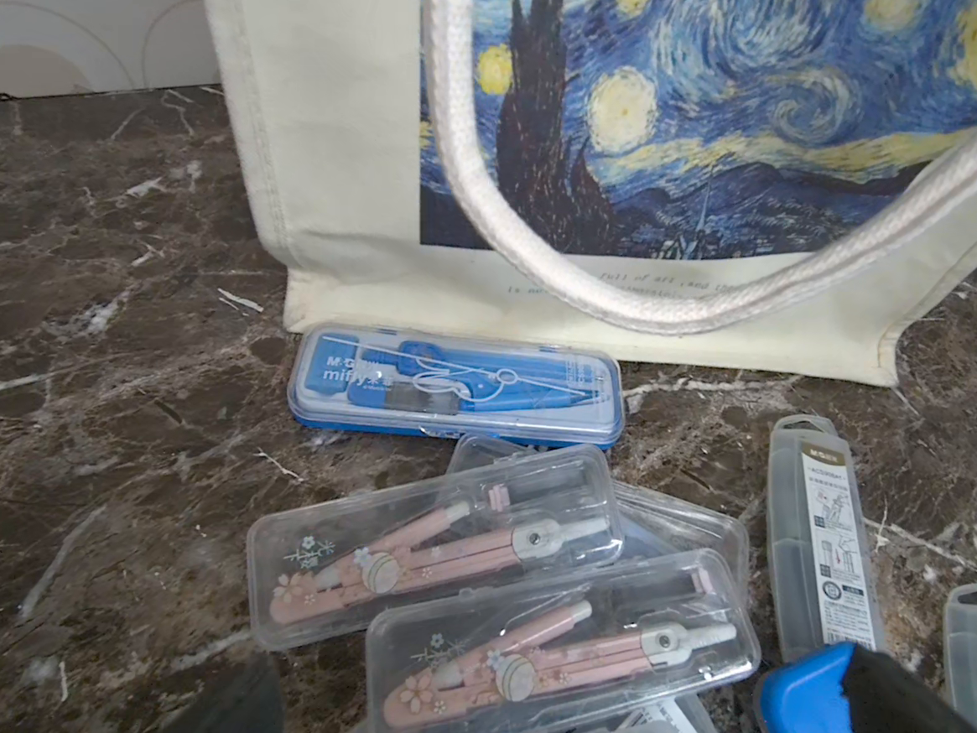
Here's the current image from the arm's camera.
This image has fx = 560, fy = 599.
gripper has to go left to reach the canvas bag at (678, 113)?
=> no
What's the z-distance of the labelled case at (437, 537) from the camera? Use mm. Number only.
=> 214
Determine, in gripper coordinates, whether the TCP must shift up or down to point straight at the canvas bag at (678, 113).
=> up
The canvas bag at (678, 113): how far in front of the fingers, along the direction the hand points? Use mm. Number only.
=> 185
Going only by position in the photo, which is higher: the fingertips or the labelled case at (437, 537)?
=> the labelled case at (437, 537)
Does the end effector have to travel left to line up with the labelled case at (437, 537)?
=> yes
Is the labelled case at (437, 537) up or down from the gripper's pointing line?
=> down
